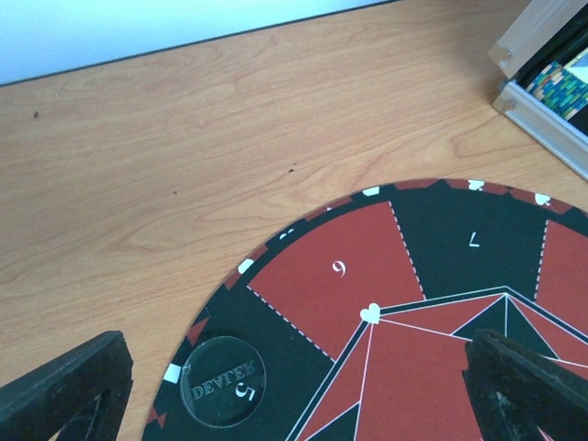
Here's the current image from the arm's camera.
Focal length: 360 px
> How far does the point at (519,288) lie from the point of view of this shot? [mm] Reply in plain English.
The camera is separated from the point at (519,288) by 288 millimetres.
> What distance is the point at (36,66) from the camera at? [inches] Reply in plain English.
The distance between the lens and the point at (36,66) is 14.4 inches.
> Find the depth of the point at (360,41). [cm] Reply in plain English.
In camera coordinates, the point at (360,41) has a depth of 38.8 centimetres.
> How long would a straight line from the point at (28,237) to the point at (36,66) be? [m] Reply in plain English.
The distance from the point at (28,237) to the point at (36,66) is 0.191 metres.
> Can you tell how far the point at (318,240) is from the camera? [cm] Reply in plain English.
The point at (318,240) lies at roughly 30.0 centimetres from the camera.
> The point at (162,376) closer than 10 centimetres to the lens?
No.
